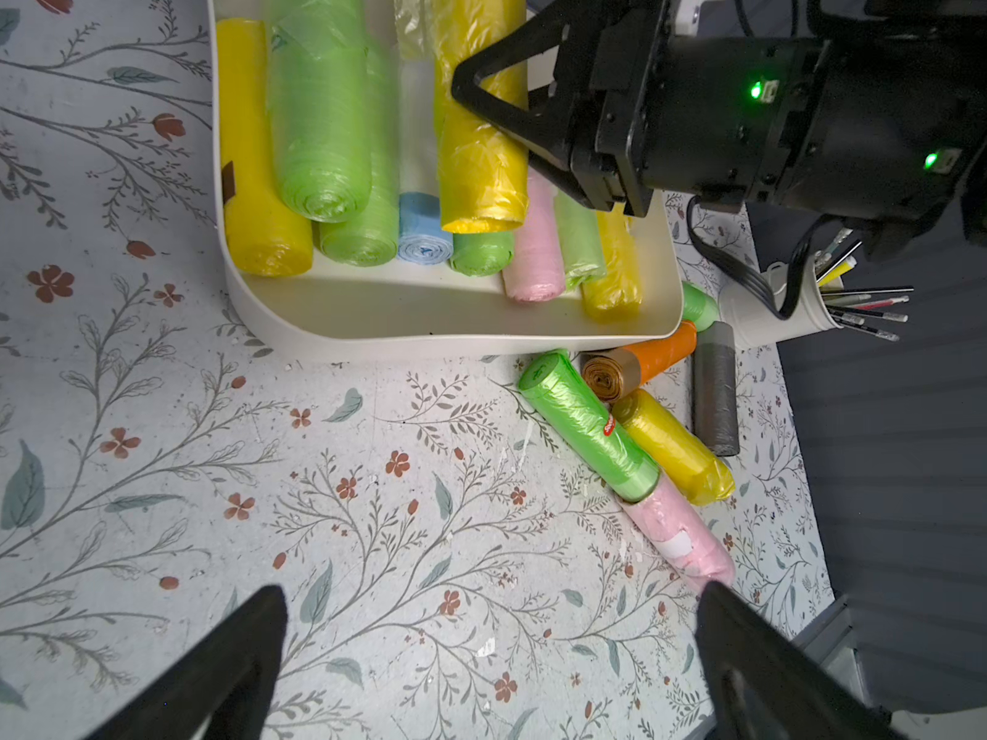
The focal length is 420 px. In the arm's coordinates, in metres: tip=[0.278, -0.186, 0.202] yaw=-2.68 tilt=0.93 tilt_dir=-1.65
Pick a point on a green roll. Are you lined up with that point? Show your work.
Green roll: pixel (552, 386)
Spot straight below the gripper: (309, 542)
Gap right in the picture ~ 0.159 m
Gap up in the picture ~ 0.101 m
Picture right, in the arm's axes = (cos(yaw), sin(yaw)) = (cos(-2.68), sin(-2.68)) = (-0.895, -0.445)
Picture up, in the arm's axes = (-sin(yaw), cos(yaw)) = (0.445, -0.895)
Move = gap right * picture right + gap up * picture up = 0.159 * (-0.895, -0.445) + 0.101 * (0.445, -0.895) = (-0.097, -0.161) m
Goal = tip + move = (0.278, -0.186) + (-0.097, -0.161) = (0.181, -0.347) m
Distance to move = sqrt((-0.097)**2 + (-0.161)**2) = 0.188 m
Lined up (within 0.02 m)? 0.188 >= 0.02, so no
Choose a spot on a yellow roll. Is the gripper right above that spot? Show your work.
Yellow roll: pixel (268, 235)
Spot straight below the gripper: (309, 542)
Gap right in the picture ~ -0.048 m
Gap up in the picture ~ 0.149 m
Picture right, in the arm's axes = (cos(yaw), sin(yaw)) = (cos(-2.68), sin(-2.68)) = (-0.895, -0.445)
Picture up, in the arm's axes = (-sin(yaw), cos(yaw)) = (0.445, -0.895)
Move = gap right * picture right + gap up * picture up = -0.048 * (-0.895, -0.445) + 0.149 * (0.445, -0.895) = (0.109, -0.112) m
Goal = tip + move = (0.278, -0.186) + (0.109, -0.112) = (0.387, -0.298) m
Distance to move = sqrt(0.109**2 + (-0.112)**2) = 0.156 m
Lined up (within 0.02 m)? 0.156 >= 0.02, so no
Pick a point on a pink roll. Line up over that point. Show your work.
Pink roll: pixel (663, 515)
Spot straight below the gripper: (309, 542)
Gap right in the picture ~ 0.276 m
Gap up in the picture ~ 0.010 m
Picture right, in the arm's axes = (cos(yaw), sin(yaw)) = (cos(-2.68), sin(-2.68)) = (-0.895, -0.445)
Picture up, in the arm's axes = (-sin(yaw), cos(yaw)) = (0.445, -0.895)
Move = gap right * picture right + gap up * picture up = 0.276 * (-0.895, -0.445) + 0.010 * (0.445, -0.895) = (-0.243, -0.132) m
Goal = tip + move = (0.278, -0.186) + (-0.243, -0.132) = (0.035, -0.318) m
Distance to move = sqrt((-0.243)**2 + (-0.132)**2) = 0.277 m
Lined up before moving (within 0.02 m)? 0.277 >= 0.02, so no
